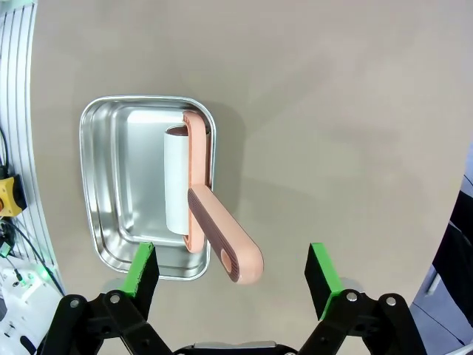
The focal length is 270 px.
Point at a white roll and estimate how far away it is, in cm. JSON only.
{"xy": [176, 138], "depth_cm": 22.8}
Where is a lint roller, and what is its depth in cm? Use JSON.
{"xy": [201, 212], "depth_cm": 19.5}
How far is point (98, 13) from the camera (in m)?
0.227
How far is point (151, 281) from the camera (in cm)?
12.1
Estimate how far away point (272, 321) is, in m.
0.366
